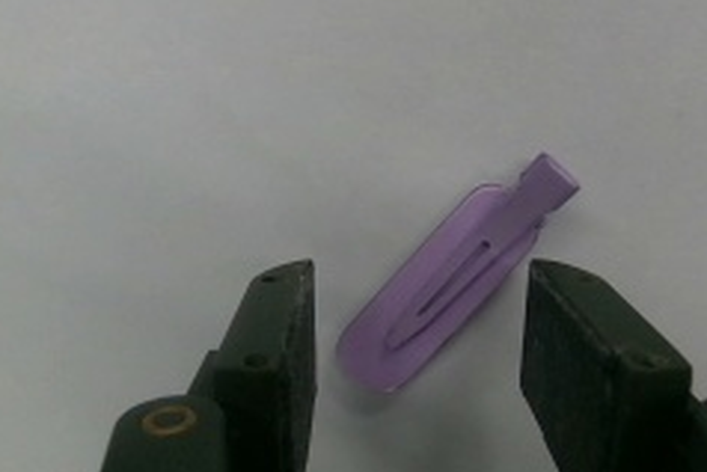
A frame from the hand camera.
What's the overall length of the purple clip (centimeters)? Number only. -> 5.3
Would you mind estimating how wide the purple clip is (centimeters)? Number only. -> 1.5
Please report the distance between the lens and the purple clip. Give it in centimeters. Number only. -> 11.7
